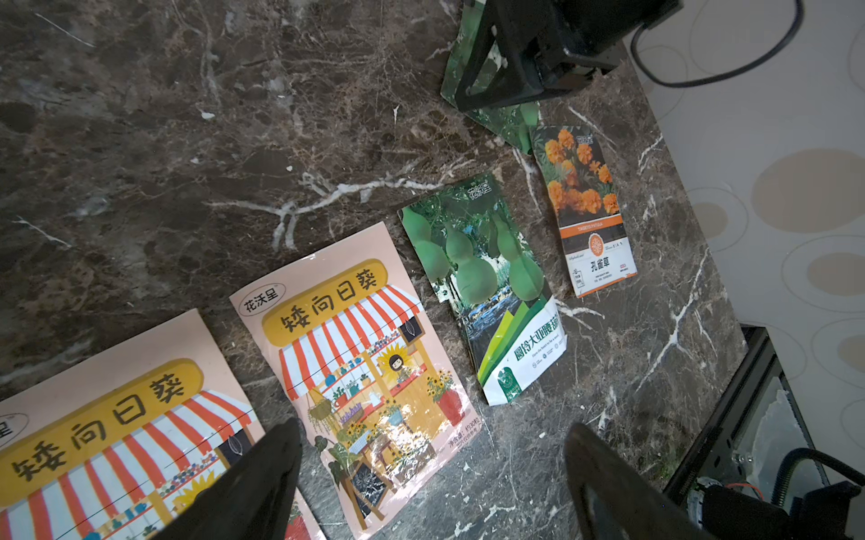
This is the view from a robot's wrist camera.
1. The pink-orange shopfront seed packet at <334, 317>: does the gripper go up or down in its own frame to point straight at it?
down
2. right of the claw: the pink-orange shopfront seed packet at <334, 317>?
no
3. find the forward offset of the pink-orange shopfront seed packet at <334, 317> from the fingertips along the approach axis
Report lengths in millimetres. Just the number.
109
